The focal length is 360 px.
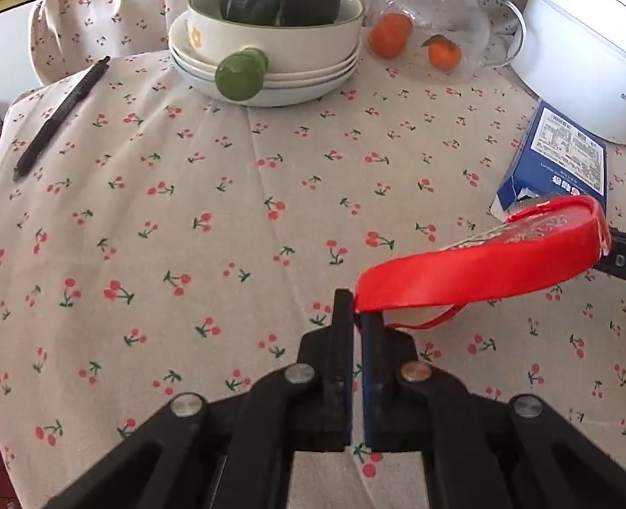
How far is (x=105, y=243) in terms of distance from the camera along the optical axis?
0.187 m

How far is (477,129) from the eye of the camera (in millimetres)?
292

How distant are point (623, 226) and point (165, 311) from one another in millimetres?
374

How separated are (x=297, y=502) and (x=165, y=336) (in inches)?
3.85

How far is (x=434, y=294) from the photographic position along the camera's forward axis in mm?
89

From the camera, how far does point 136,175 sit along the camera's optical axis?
21.6 cm

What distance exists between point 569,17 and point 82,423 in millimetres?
496

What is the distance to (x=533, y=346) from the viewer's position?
183 millimetres

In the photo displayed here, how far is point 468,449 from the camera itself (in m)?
0.055

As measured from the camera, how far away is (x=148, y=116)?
0.250 metres

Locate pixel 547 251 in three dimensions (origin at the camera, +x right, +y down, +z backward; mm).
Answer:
(59, 1, -78)

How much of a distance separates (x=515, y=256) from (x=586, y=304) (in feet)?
0.626

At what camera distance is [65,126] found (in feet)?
0.743

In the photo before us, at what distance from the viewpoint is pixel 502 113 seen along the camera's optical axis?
0.312m

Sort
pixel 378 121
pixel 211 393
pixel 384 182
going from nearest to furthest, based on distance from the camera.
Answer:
1. pixel 211 393
2. pixel 384 182
3. pixel 378 121

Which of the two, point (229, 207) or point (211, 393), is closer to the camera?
point (211, 393)

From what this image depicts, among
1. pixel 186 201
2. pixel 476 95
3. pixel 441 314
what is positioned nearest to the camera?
pixel 441 314

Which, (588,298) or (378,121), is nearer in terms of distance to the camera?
(588,298)

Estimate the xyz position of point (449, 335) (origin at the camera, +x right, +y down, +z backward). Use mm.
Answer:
(73, 46, -184)

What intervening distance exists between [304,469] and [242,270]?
0.106m

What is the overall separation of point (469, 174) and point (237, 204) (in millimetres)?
175

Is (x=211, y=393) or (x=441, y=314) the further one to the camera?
(x=441, y=314)

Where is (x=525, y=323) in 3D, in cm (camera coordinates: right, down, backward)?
(12.8, 4.6, -19.2)
